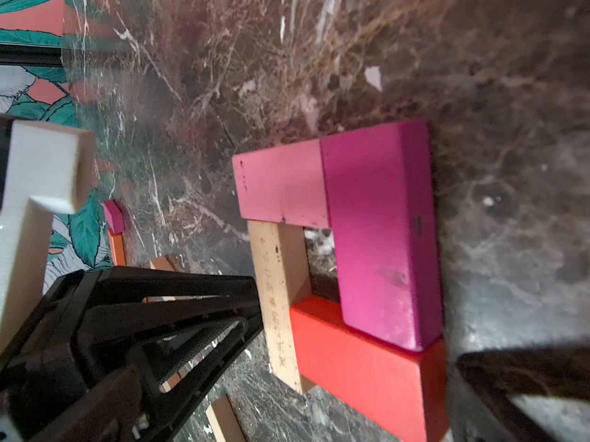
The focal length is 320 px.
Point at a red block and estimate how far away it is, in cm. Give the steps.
Position in the image: (370, 377)
Endpoints: (292, 306), (444, 405)
Apparent span = √((444 - 292)² + (405 - 306)²) = 181 px
Real span ≈ 6.2 cm
Distance = focal length · real span / apparent span = 320 · 6.2 / 181 = 11.0 cm
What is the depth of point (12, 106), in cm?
66.1
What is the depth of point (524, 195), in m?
0.074
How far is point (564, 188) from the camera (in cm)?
6.8
